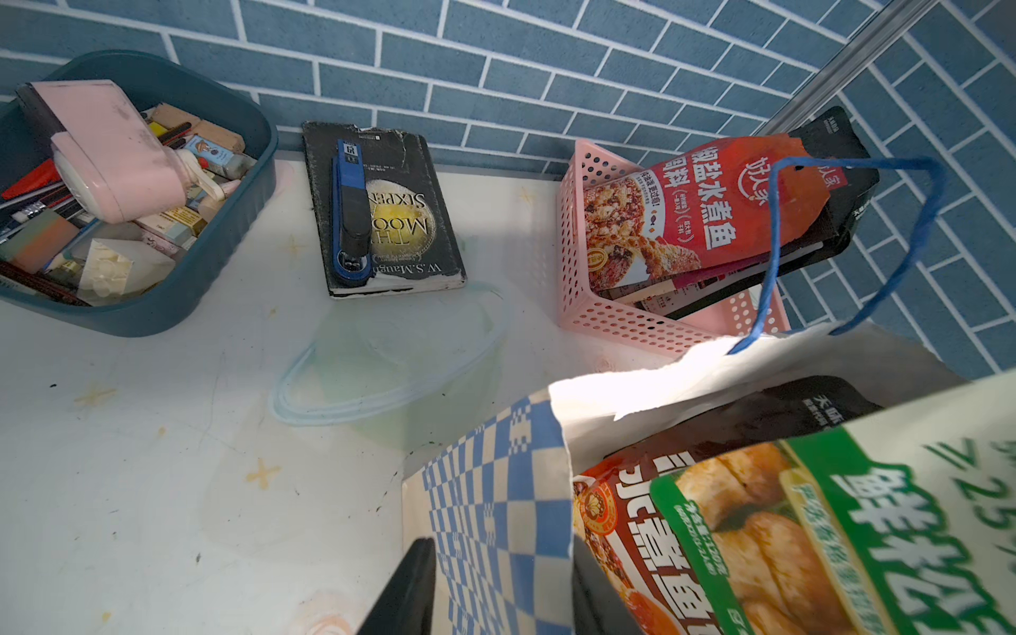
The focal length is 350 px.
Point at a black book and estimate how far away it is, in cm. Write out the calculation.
Location: (418, 261)
Edges: (316, 216), (441, 194)
Size in the image = √((441 − 316)² + (216 − 194)²) = 127 px
Actual size ≈ 14.8 cm
Depth = focal length × actual size ÷ size in the image = 350 × 14.8 ÷ 127 = 40.8 cm
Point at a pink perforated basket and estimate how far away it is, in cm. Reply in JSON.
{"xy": [587, 314], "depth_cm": 43.6}
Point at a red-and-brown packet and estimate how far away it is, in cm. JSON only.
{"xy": [682, 217], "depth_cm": 42.1}
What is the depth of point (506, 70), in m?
0.43
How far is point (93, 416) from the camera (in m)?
0.27
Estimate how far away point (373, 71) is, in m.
0.39
